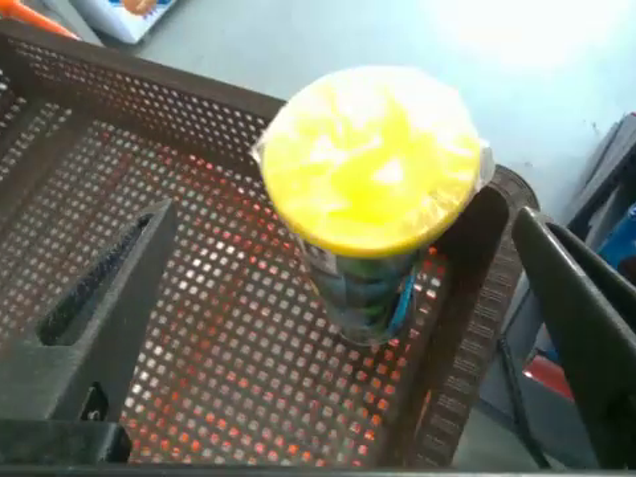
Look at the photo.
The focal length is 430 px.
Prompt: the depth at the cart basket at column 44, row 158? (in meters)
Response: 0.442 m

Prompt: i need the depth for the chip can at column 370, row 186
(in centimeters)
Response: 12.9 cm

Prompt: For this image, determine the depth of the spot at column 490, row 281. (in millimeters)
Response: 258 mm

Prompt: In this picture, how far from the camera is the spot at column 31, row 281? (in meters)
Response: 0.389 m

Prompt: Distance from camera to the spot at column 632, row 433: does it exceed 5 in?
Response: no

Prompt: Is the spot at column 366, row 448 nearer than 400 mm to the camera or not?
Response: yes

